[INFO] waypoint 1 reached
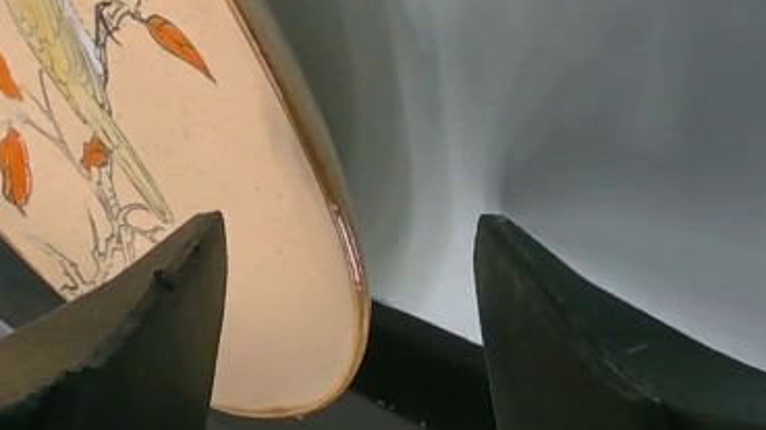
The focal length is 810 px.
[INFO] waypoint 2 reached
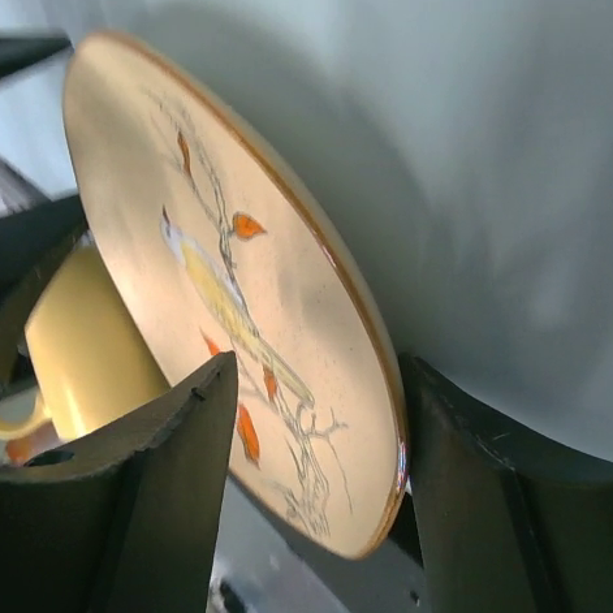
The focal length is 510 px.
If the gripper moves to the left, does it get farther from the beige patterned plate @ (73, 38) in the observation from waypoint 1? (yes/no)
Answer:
no
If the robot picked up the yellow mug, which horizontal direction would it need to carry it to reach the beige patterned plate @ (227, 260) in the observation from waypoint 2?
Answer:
right
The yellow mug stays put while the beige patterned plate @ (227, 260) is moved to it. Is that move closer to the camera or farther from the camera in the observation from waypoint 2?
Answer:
farther
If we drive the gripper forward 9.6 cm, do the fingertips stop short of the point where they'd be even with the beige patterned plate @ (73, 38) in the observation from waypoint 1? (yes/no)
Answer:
no
